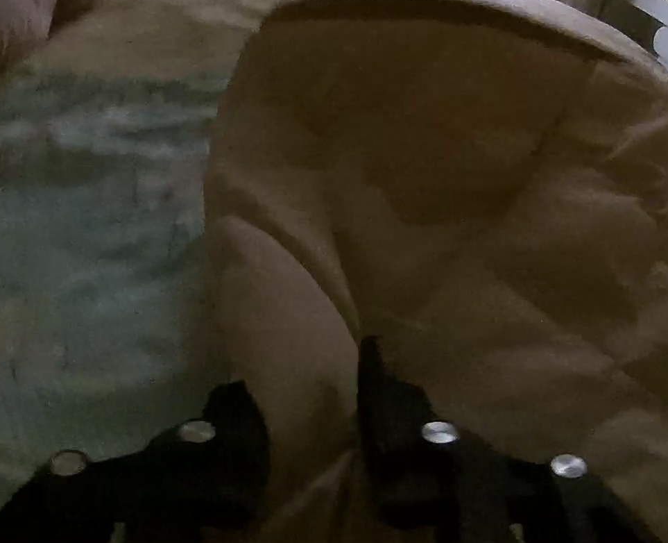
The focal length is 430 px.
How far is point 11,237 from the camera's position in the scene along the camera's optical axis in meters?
0.23

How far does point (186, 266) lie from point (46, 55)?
422 millimetres

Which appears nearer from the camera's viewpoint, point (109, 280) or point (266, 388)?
point (266, 388)

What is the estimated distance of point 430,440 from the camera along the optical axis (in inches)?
2.99

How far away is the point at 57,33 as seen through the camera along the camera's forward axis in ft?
1.49

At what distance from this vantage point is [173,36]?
17.83 inches

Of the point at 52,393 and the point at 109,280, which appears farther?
the point at 109,280

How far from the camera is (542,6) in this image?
3.247 feet

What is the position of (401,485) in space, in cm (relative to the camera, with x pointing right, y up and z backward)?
(1.2, -3.9, -7.0)

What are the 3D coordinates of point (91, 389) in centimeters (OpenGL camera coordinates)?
(-11.8, -5.9, -17.9)

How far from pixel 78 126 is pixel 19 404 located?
24.9 centimetres

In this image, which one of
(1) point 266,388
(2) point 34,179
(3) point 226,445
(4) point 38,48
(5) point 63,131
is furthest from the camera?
(4) point 38,48

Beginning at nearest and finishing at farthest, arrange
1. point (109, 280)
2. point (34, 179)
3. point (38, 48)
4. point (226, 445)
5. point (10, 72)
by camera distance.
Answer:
point (226, 445) < point (109, 280) < point (34, 179) < point (10, 72) < point (38, 48)

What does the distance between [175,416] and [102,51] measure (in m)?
0.46

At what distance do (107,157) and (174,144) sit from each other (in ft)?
0.18

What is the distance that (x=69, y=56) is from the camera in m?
0.40

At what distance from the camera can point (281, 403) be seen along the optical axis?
9.2 cm

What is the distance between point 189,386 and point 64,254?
124 mm

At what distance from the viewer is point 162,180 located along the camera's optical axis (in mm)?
280

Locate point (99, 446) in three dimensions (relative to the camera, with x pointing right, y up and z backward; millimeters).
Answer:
(-104, -80, -160)

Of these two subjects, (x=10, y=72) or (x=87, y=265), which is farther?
(x=10, y=72)

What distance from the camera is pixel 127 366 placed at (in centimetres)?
19.1

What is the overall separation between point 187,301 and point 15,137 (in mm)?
250
